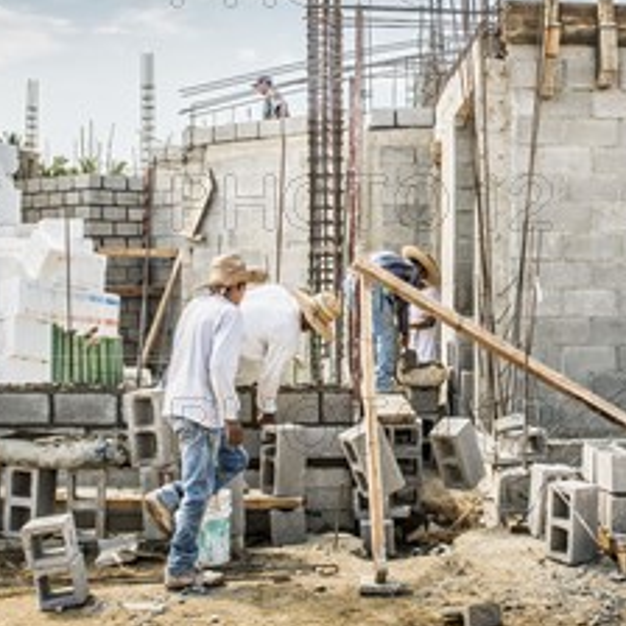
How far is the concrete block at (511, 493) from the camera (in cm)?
792.2
